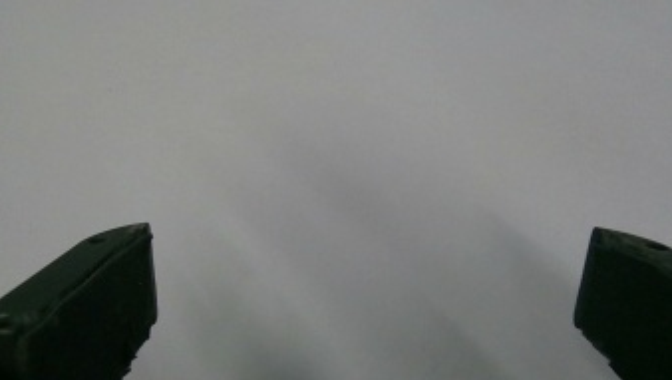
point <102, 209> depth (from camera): 14.6 cm.
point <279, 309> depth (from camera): 12.5 cm.
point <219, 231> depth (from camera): 14.0 cm.
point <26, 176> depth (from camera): 15.5 cm.
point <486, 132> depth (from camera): 16.3 cm.
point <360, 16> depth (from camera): 20.4 cm.
